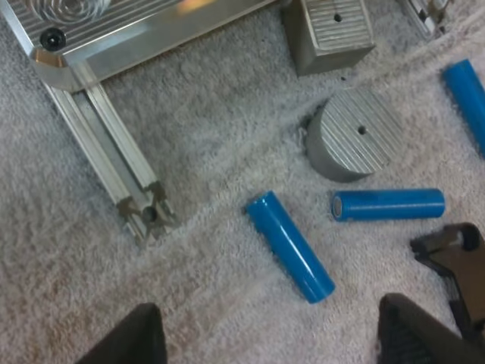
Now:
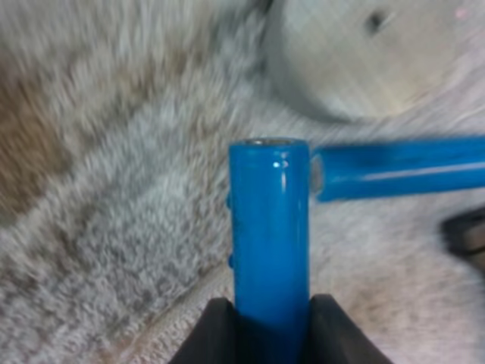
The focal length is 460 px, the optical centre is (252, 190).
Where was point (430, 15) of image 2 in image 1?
[388, 126]
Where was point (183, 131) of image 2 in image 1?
[266, 185]
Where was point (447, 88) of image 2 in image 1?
[404, 164]
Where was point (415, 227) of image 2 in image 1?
[394, 241]
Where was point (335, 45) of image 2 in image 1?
[344, 139]
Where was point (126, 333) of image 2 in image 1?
[234, 297]
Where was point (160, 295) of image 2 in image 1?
[252, 276]
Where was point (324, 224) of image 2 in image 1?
[342, 238]
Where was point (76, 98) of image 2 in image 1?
[214, 168]
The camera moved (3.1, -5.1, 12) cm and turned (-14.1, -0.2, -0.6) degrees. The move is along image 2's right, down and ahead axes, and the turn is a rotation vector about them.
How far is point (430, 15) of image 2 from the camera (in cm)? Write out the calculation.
Match in image 1: (388, 126)
Lens distortion: small
Without the rotation = (388, 126) rotated by (14.1, 0.2, 0.6) degrees = (400, 5)
Shift in x = 400 - 430 = -30 px
Pixels from centre = 400 - 252 = 148 px
Depth = (focal length · move right - pixels from centre · move ahead) / shift = (460 · 3.1 - 148 · 12) / (-30) = (1426 - 1776) / (-30) = -350 / (-30) = 11.7 cm
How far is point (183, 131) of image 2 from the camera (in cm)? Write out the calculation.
Match in image 1: (266, 185)
Lens distortion: small
Without the rotation = (266, 185) rotated by (14.1, 0.2, 0.6) degrees = (269, 69)
Shift in x = 269 - 183 = 86 px
Pixels from centre = 269 - 252 = 17 px
Depth = (focal length · move right - pixels from centre · move ahead) / shift = (460 · 3.1 - 17 · 12) / 86 = (1426 - 204) / 86 = 1222 / 86 = 14.2 cm
